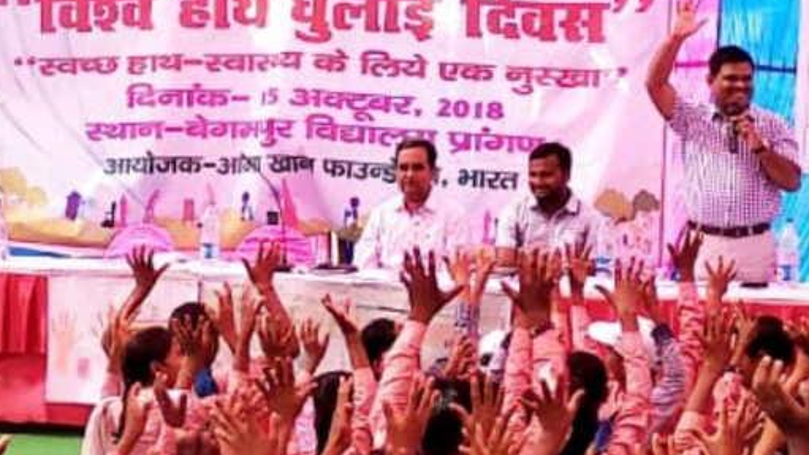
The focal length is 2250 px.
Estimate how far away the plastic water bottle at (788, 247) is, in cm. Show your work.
Edge pixels: (786, 219), (789, 284)
Real size: about 24.2 cm
Apparent size = sqrt((789 - 786)^2 + (284 - 219)^2) = 65 px
Distance from the camera = focal length * real size / apparent size = 2250 * 24.2 / 65 = 837.7 cm
